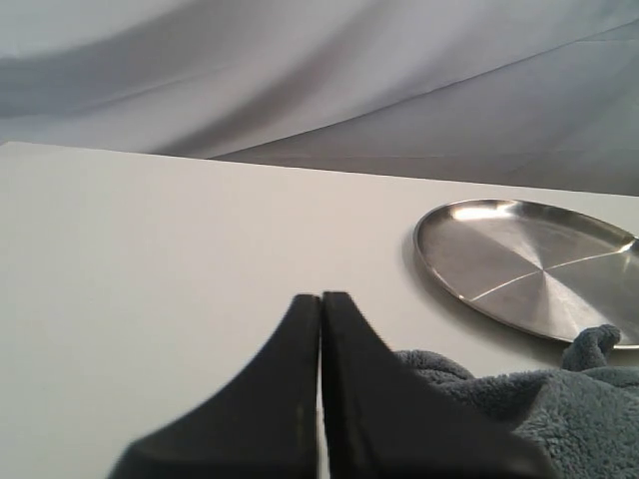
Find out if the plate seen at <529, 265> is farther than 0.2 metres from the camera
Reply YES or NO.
YES

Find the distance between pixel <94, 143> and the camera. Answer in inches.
It's about 43.7 inches away.

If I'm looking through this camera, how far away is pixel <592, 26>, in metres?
Pixel <592, 26> sits about 1.031 metres away.

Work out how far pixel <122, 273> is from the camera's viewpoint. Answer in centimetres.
Roughly 45.0 centimetres from the viewpoint.

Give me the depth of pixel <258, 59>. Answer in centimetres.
107.5 centimetres or so.

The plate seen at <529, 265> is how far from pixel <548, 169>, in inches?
30.7 inches

